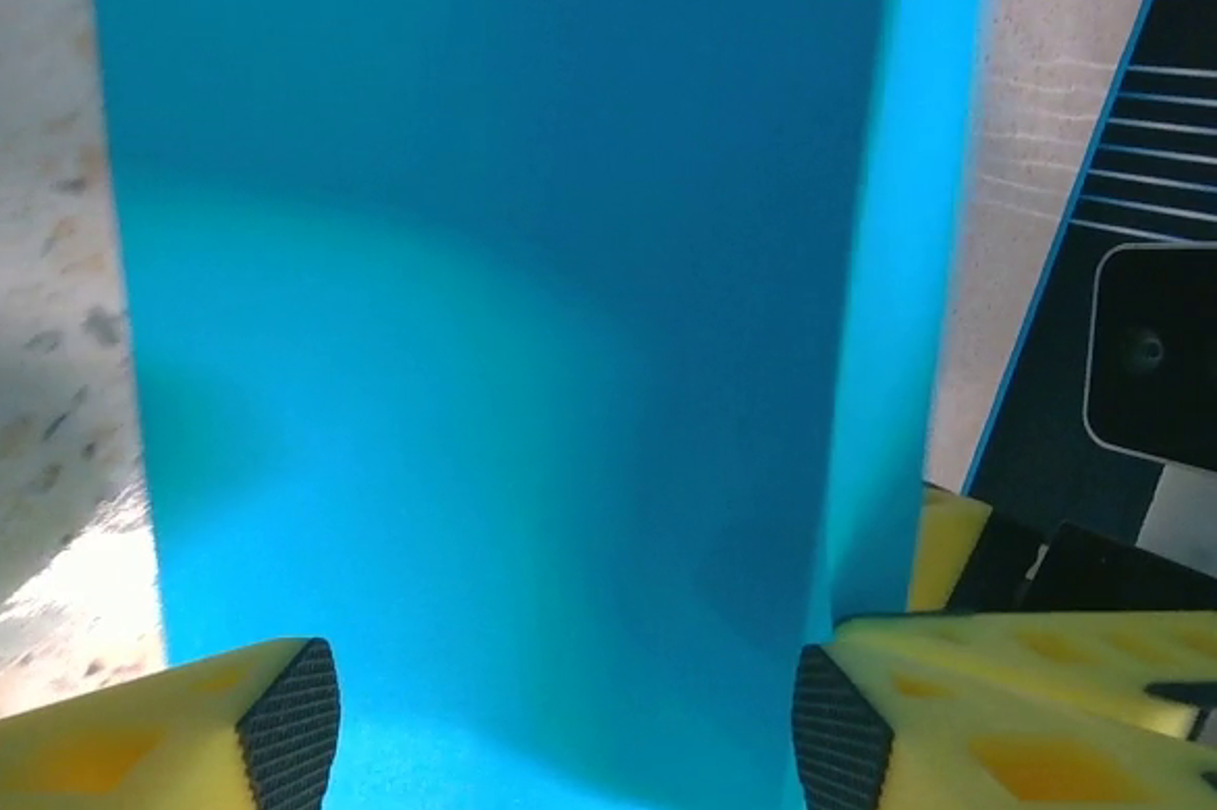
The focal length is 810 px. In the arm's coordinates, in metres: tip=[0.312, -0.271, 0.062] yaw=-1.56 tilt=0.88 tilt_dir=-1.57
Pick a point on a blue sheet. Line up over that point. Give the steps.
Blue sheet: at (491, 212)
Spot straight below the gripper: (331, 527)
Gap right in the picture ~ 0.034 m
Gap up in the picture ~ 0.039 m
Picture right, in the arm's axes = (cos(yaw), sin(yaw)) = (cos(-1.56), sin(-1.56)) = (0.011, -1.000)
Picture up, in the arm's axes = (-sin(yaw), cos(yaw)) = (1.000, 0.011)
Move = gap right * picture right + gap up * picture up = 0.034 * (0.011, -1.000) + 0.039 * (1.000, 0.011) = (0.039, -0.034) m
Target = tip + move = (0.312, -0.271) + (0.039, -0.034) = (0.351, -0.305) m
Length of the move = sqrt(0.039**2 + (-0.034)**2) = 0.052 m
Lined up already (within 0.02 m)? 0.052 >= 0.02, so no
